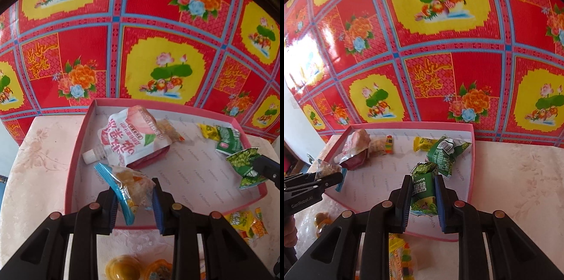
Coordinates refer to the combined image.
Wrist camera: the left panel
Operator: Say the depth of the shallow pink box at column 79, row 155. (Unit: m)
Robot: 0.138
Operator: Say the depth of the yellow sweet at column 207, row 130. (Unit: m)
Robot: 0.206
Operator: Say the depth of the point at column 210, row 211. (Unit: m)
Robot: 0.134
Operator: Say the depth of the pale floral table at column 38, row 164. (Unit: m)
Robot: 0.137
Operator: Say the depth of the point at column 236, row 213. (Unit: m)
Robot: 0.120
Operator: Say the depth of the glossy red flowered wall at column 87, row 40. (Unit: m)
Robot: 0.118
